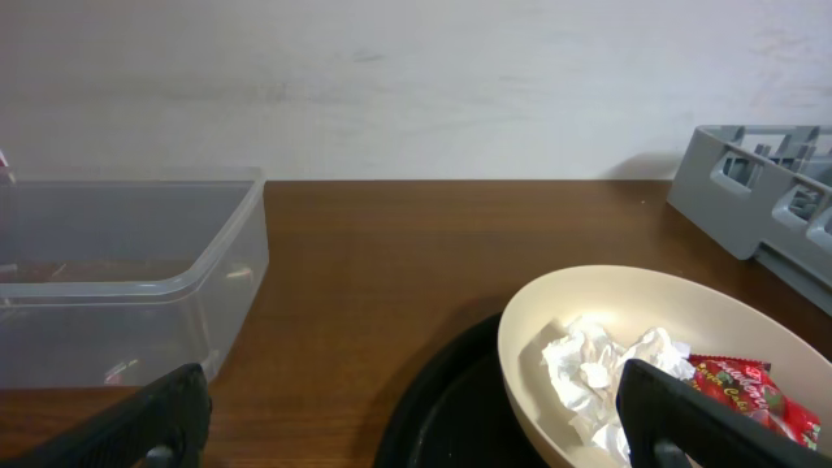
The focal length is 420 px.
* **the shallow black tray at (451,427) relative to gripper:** right: 23 millimetres, down: 159 millimetres and forward: 119 millimetres
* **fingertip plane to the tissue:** 149 millimetres
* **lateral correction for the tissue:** right
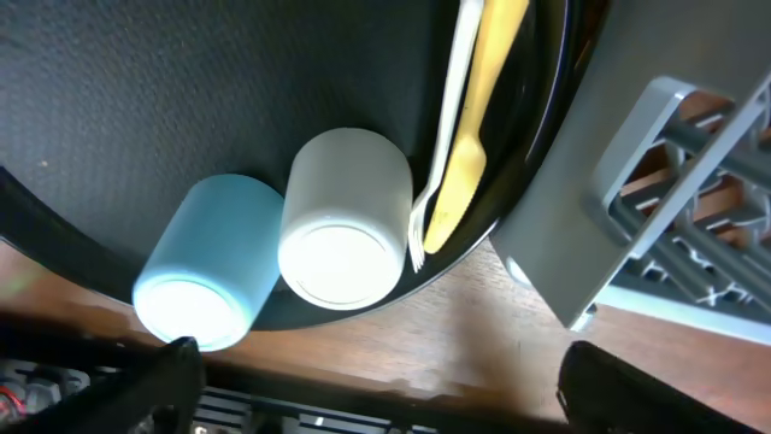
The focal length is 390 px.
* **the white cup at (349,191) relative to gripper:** left: 15 millimetres, up: 7 millimetres and forward: 95 millimetres
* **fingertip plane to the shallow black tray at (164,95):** 155 millimetres
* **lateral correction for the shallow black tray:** left
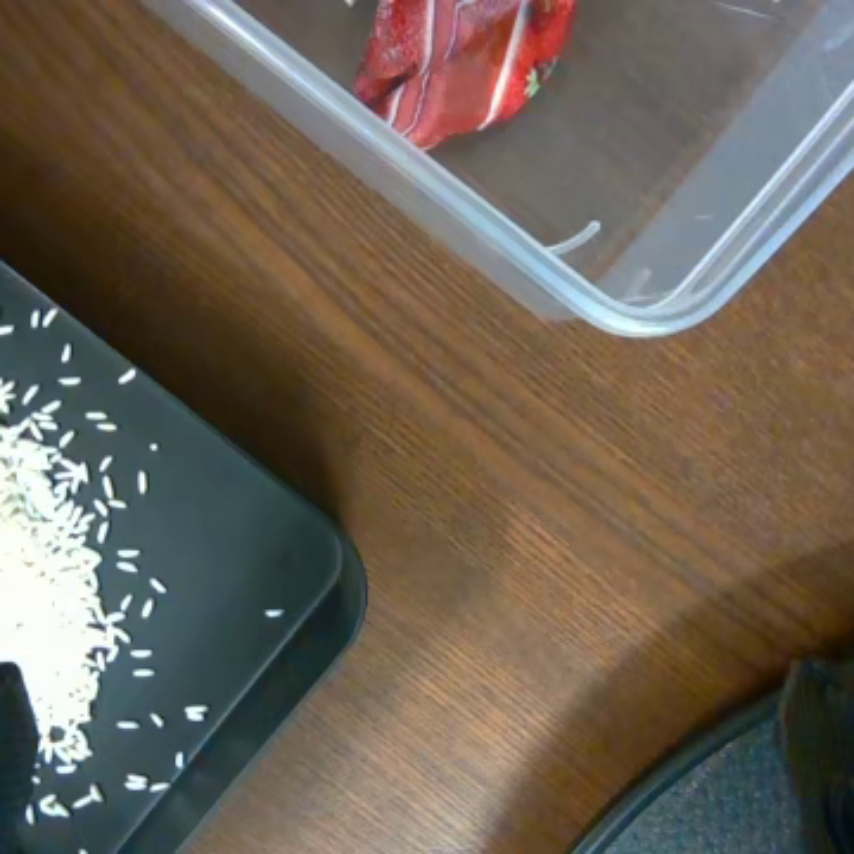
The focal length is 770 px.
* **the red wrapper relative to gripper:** right: 14 millimetres, up: 70 millimetres and forward: 169 millimetres
